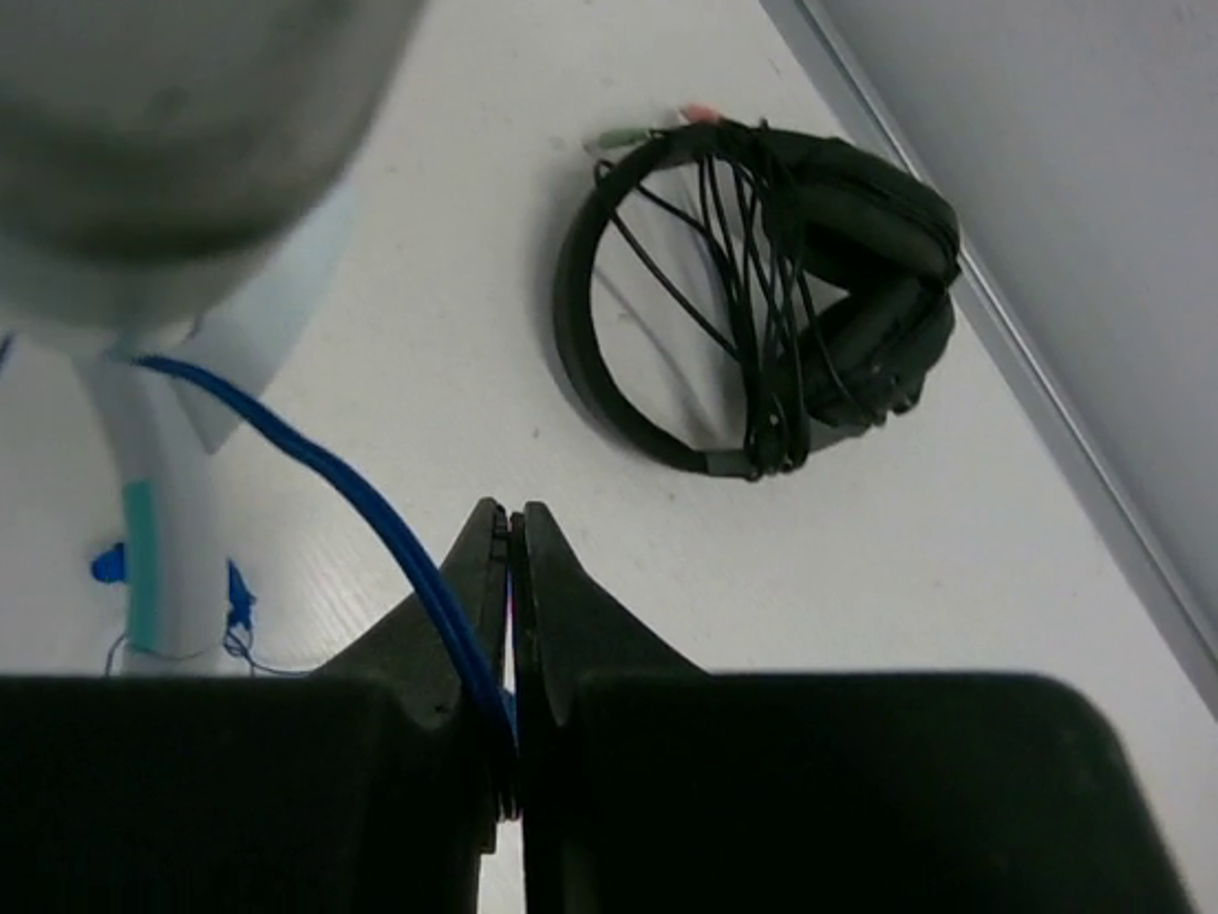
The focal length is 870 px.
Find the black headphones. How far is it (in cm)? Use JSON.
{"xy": [843, 217], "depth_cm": 37.1}
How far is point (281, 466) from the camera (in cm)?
34.6
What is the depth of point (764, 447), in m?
0.38
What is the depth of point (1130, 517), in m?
0.54
